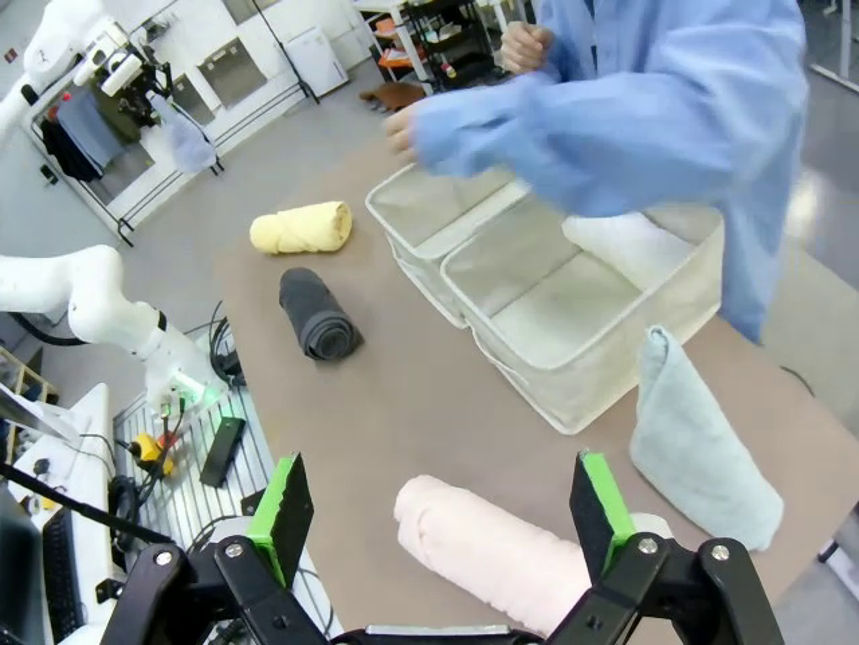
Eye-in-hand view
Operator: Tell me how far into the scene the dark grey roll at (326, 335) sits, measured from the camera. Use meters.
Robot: 0.692 meters
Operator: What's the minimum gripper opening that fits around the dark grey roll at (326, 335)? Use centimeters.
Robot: 7.7 centimeters
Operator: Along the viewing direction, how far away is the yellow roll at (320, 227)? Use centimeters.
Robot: 86.9 centimeters
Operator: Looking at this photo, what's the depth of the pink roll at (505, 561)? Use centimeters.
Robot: 41.7 centimeters
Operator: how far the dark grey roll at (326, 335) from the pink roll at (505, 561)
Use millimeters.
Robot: 408 millimeters
